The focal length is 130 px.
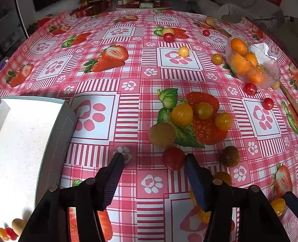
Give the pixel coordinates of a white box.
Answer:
(21, 147)

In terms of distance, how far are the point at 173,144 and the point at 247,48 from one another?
26.2cm

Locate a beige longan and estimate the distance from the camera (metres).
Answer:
(162,134), 0.120 metres

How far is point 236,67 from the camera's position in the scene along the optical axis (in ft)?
0.561

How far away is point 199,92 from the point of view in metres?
0.168

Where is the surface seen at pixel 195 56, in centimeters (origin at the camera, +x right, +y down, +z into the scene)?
(8.6, -12.0, 21.5)

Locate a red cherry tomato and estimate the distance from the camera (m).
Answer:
[173, 158], 0.110 m

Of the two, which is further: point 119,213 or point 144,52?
point 144,52

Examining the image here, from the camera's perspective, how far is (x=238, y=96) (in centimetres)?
16.8

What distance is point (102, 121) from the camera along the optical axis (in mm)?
146

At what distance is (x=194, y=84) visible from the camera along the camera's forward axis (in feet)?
0.578

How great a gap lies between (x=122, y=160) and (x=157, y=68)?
14.3 cm

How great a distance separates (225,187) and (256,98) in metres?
0.188

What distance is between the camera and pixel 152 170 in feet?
0.392

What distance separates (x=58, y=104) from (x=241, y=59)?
253 millimetres

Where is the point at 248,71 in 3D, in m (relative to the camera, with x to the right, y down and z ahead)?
(0.153, -0.077, 0.153)

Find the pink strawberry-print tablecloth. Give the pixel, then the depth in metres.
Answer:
[131, 94], 0.165 metres

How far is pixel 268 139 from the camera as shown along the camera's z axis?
132 mm

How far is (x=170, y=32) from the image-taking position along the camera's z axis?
23.0 cm

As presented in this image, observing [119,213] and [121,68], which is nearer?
[119,213]

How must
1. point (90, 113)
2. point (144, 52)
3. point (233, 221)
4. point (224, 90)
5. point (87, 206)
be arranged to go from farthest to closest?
1. point (144, 52)
2. point (224, 90)
3. point (90, 113)
4. point (233, 221)
5. point (87, 206)
